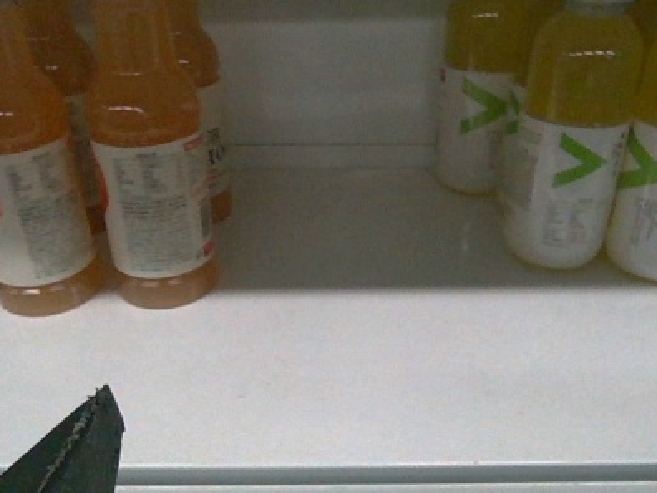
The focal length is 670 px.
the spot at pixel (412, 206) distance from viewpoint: 52.7 centimetres
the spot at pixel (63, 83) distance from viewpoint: 43.7 centimetres
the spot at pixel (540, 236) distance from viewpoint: 42.7 centimetres
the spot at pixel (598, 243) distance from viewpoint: 43.2 centimetres
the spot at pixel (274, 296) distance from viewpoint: 41.8 centimetres
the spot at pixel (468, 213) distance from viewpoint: 51.7 centimetres
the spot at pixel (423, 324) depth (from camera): 39.2 centimetres
